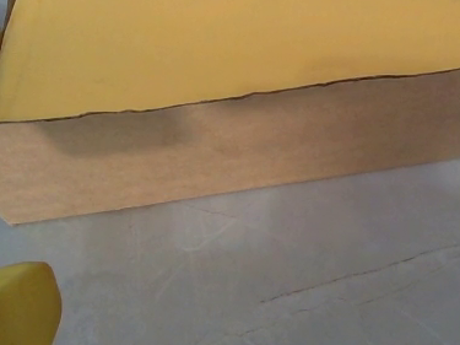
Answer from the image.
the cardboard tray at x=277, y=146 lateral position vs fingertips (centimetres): left by 0.6
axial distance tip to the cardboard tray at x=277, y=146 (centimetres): 5.4
